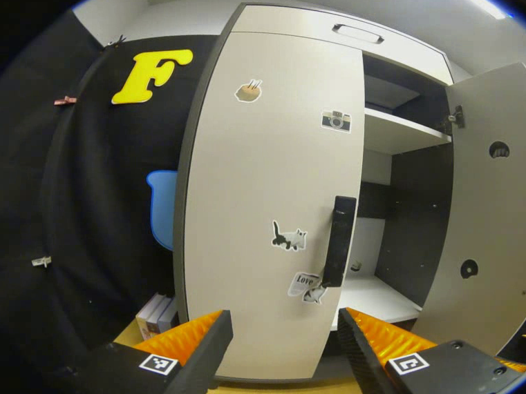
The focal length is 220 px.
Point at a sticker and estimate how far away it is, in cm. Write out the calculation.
Pixel: (289, 241)
Edges: (273, 233), (306, 244)
Size in the image = √((306 - 273)² + (244 - 233)²) = 35 px
Actual size ≈ 5.0 cm
Distance from the camera = focal length × actual size / size in the image = 220 × 5.0 / 35 = 31.4 cm
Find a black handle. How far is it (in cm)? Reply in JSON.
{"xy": [345, 203], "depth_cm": 27.5}
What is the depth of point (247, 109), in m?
0.29
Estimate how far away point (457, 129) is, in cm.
33.6
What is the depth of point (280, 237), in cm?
30.9
